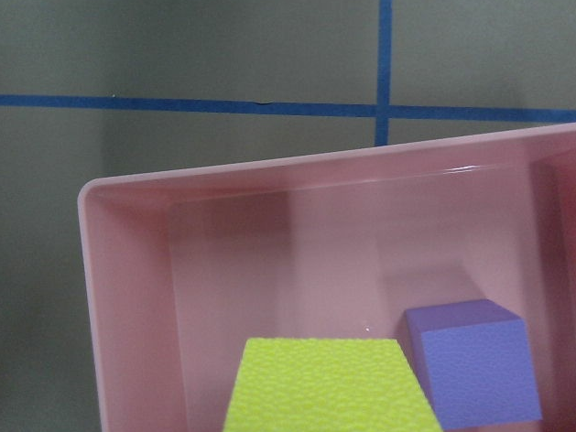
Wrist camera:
**Question:** Which sits in front relative to the camera, the spot at (324, 338) or the spot at (126, 311)?
**Answer:** spot at (126, 311)

**Question:** Which sits in front relative to the camera, the spot at (51, 342) or the spot at (132, 394)?
**Answer:** spot at (132, 394)

**Question:** Which sits in front relative to the camera, the spot at (236, 395) or the spot at (144, 266)?
**Answer:** spot at (236, 395)

**Question:** Depth estimate for the spot at (145, 44), please. Measure in centimeters.
**Answer:** 35.6

**Question:** Please determine how far apart the spot at (126, 311) and the spot at (132, 394) are. Measure in centimeters.
**Answer:** 5.6

